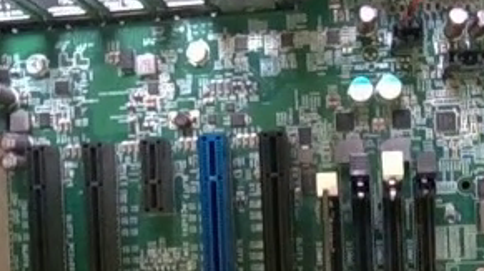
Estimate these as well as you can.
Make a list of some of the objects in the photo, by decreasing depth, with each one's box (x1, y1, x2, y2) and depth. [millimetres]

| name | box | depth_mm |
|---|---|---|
| cylindrical capacitor | [348, 75, 374, 103] | 214 |
| cylindrical capacitor | [376, 73, 403, 101] | 213 |
| cylindrical capacitor | [444, 7, 471, 40] | 207 |

